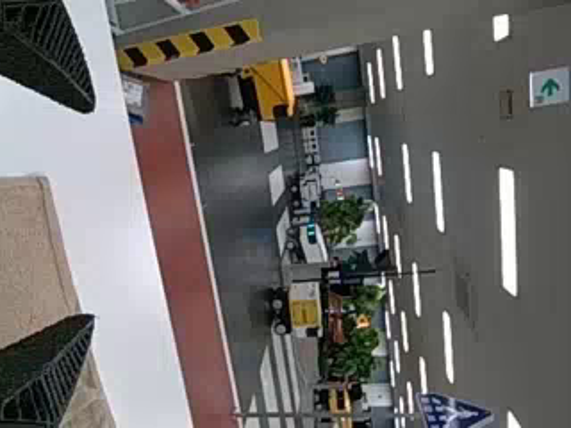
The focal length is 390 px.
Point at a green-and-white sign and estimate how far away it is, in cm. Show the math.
Position in the image: (548, 91)
Edge pixels: (550, 70), (550, 104)
Size in the image = 104 - 70 = 34 px
Real size: about 21.6 cm
Distance = focal length * real size / size in the image = 390 * 21.6 / 34 = 247.8 cm
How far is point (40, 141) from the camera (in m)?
0.357
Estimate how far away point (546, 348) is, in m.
3.298
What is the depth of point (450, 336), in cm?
635.5
